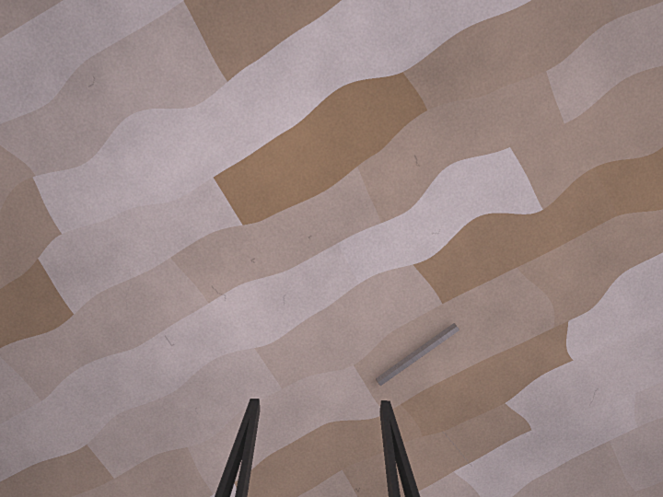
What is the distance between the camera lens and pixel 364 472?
186 millimetres

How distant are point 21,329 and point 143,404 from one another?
0.174 ft

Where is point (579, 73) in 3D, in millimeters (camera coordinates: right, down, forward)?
(87, -61, 154)

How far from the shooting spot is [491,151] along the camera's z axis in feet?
0.52

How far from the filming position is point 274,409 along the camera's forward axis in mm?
178

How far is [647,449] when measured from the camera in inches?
7.45

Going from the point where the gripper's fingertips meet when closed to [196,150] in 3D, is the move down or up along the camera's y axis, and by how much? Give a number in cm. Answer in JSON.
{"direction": "up", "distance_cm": 7.8}

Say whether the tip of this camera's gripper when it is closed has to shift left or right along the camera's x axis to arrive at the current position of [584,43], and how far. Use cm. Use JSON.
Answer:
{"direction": "right", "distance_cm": 9.0}

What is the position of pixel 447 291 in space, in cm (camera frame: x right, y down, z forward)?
(4.5, 1.7, 17.0)

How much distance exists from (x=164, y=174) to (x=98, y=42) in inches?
1.84

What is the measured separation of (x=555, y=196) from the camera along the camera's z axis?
16.3 cm

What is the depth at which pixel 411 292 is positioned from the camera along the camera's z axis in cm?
16.9

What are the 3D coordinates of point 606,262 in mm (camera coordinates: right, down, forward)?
(106, 5, 170)

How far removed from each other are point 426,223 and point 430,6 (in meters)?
0.07

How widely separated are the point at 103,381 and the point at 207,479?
5.9cm

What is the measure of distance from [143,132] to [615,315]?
0.19 m

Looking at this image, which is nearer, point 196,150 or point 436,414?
point 196,150

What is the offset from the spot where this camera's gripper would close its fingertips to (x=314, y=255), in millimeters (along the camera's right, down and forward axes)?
(-3, -41, 41)

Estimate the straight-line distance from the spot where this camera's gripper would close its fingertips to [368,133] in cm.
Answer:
9.2

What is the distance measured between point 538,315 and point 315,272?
3.52 inches

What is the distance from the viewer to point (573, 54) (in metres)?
0.15

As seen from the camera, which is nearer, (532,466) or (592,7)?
(592,7)

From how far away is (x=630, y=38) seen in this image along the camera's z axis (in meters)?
0.15

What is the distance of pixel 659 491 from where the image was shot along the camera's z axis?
0.637 feet
